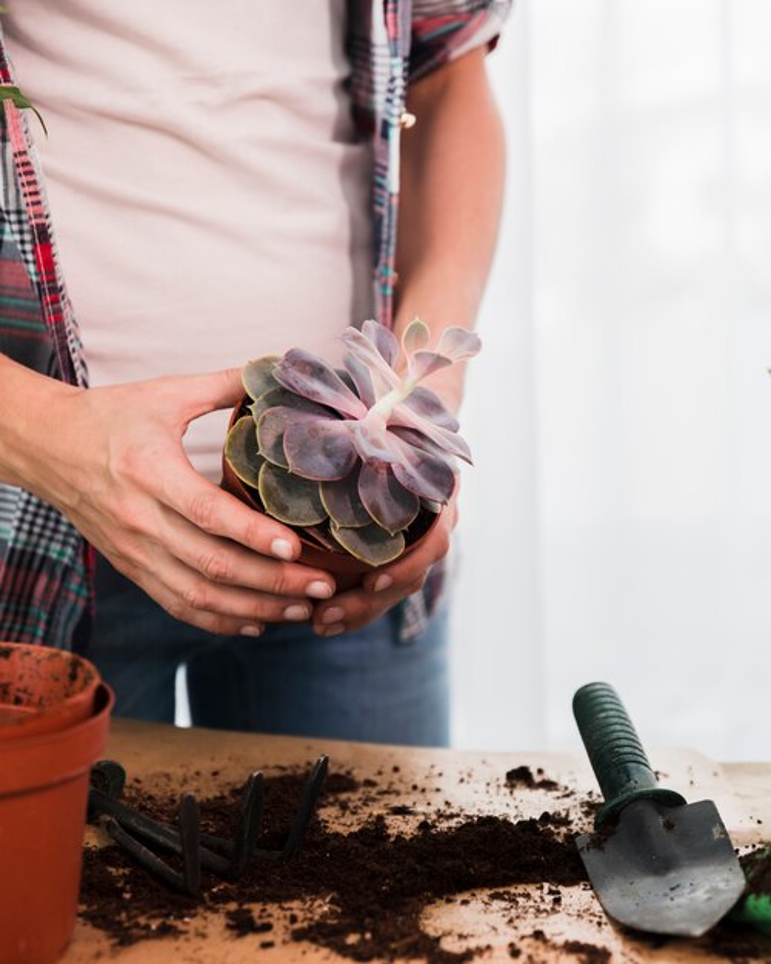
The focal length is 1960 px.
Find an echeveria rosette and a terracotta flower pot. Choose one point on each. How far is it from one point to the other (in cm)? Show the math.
Echeveria rosette: at (351, 439), depth ~ 120.6 cm
Terracotta flower pot: at (310, 548), depth ~ 124.6 cm
Difference across the image ~ 7.4 cm
Depth difference = 124.6 - 120.6 = 4.0 cm
Total distance = sqrt(difference across the image**2 + depth difference**2) = sqrt(7.4**2 + 4.0**2) = 8.4 cm
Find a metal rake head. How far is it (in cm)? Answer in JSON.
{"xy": [190, 827], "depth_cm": 117.2}
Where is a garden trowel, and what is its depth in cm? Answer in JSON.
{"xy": [650, 833], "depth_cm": 121.6}
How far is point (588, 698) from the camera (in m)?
1.336
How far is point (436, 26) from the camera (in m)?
1.721
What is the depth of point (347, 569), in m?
1.283
